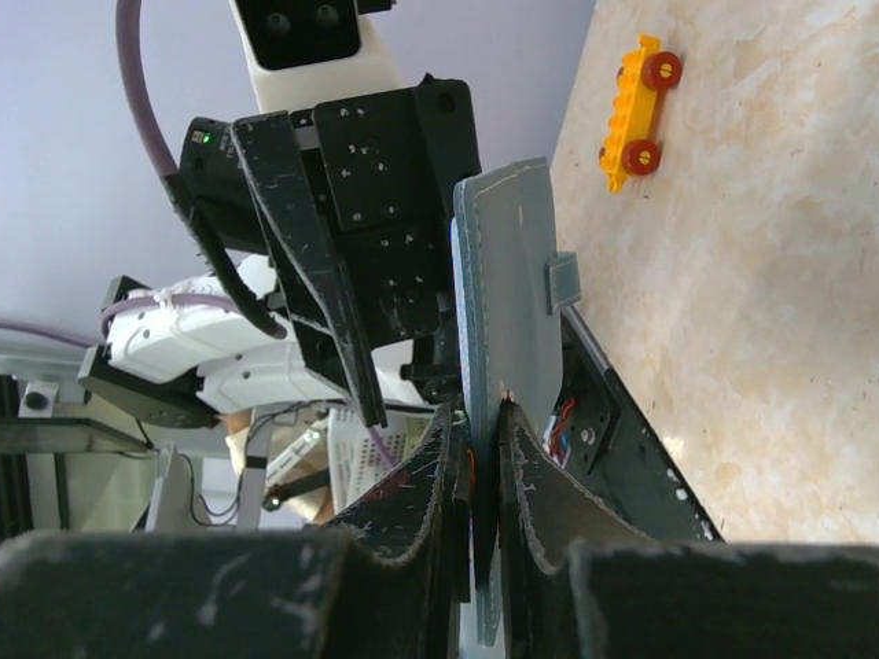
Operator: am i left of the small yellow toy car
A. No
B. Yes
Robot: B
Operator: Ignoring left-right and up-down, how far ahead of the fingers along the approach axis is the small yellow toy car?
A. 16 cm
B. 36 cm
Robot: B
